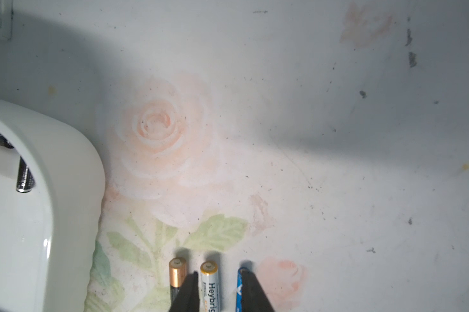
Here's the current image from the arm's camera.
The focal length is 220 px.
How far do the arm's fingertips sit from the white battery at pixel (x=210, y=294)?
Something like 0.090 metres.
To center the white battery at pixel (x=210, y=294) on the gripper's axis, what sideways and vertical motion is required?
You'd move 0.003 metres left and 0.079 metres down.
